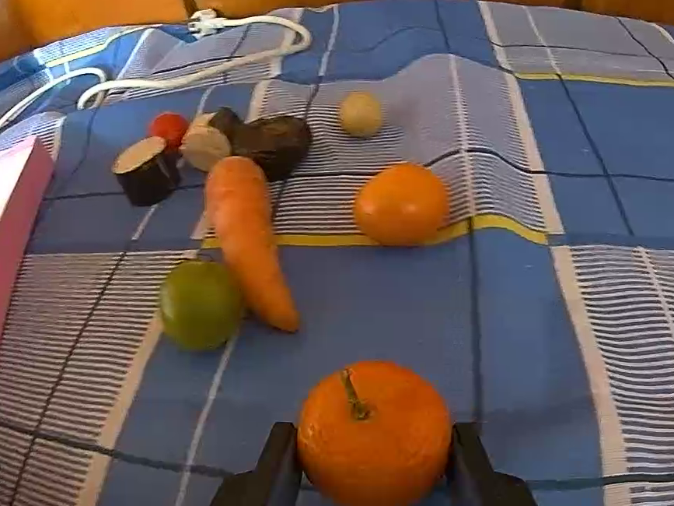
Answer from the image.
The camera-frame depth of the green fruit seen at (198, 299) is 0.161 metres.
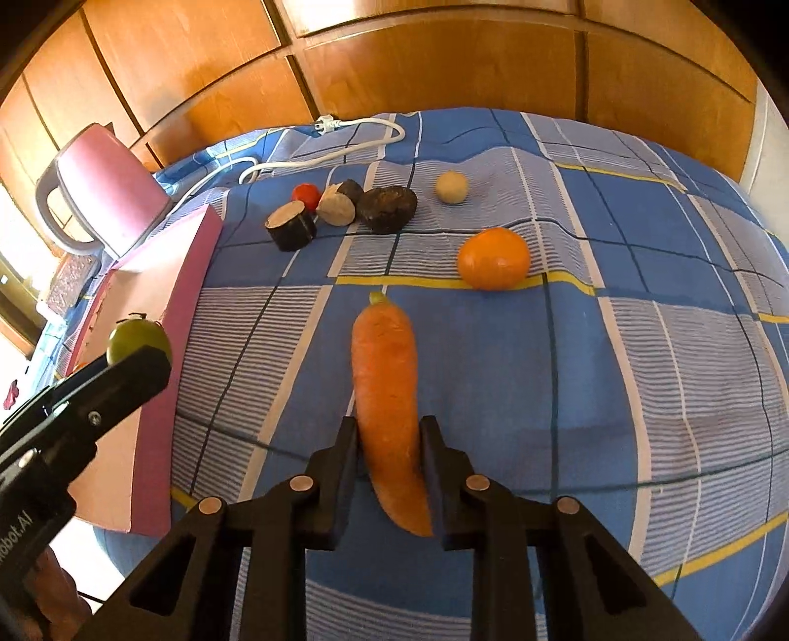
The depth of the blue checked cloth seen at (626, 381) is 0.109 metres.
